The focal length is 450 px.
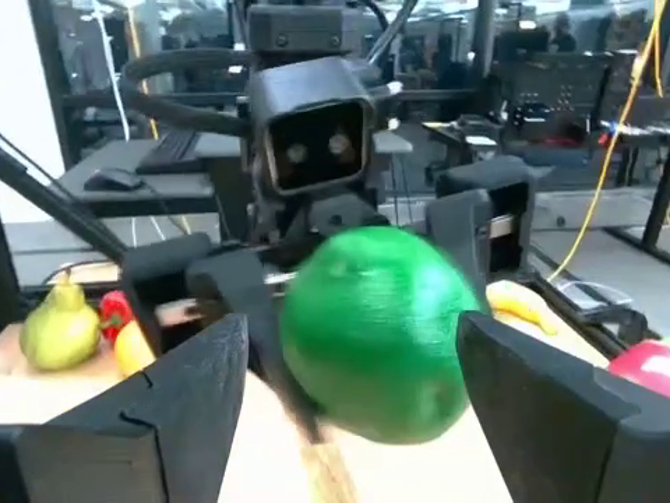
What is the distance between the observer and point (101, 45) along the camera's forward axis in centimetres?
307.9

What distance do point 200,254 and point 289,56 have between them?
121mm

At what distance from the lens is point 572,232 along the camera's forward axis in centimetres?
325.9

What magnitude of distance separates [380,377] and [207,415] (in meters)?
0.072

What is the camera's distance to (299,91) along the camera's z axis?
0.636 ft

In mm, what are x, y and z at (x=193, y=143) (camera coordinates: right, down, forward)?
(-367, -280, 1158)

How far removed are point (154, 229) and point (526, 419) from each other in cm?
92.5

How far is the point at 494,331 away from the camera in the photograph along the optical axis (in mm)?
92

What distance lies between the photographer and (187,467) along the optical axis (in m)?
0.068

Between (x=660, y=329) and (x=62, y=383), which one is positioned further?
(x=660, y=329)

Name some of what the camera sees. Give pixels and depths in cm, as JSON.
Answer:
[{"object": "green fruit", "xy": [380, 336], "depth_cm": 13.6}]

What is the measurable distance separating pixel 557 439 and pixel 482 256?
0.154 m

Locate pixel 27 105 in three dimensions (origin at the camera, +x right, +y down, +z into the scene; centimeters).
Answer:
(-206.7, -97.8, 293.6)

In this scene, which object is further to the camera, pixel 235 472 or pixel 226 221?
pixel 226 221

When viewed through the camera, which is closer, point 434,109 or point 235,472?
point 235,472

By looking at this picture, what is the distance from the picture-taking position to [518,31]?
3.279 metres

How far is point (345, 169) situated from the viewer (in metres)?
0.217

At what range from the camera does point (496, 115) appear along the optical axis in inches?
92.82
